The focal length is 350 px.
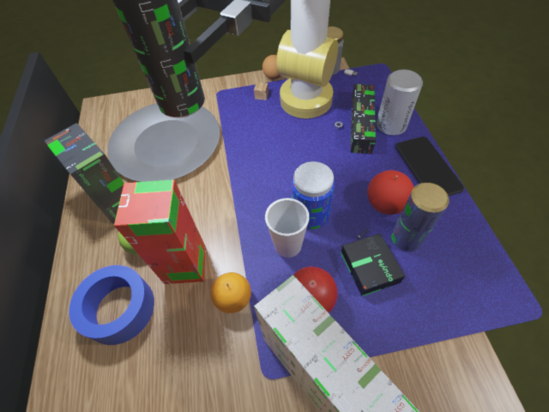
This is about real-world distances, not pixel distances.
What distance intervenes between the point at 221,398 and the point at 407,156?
0.555m

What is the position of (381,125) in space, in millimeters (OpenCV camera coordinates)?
(231, -173, 748)

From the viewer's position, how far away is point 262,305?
0.389 meters

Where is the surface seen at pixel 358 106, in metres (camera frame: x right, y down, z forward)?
(0.183, -0.216, 0.750)

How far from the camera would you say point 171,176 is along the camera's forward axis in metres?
0.703

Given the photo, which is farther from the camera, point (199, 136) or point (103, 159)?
point (199, 136)

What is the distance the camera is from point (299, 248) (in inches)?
23.40

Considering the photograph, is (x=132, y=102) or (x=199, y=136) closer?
(x=199, y=136)

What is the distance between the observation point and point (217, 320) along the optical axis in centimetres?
55.4

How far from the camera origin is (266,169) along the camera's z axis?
0.719m

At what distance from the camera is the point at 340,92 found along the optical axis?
0.842m

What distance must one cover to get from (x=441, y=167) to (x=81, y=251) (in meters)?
0.706

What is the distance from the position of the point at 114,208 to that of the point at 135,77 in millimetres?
1837

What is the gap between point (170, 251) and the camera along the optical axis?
1.609ft

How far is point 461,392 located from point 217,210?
0.486 m

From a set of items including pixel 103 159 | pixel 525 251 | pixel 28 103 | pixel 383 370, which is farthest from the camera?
pixel 525 251

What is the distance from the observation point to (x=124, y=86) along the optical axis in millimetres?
2143
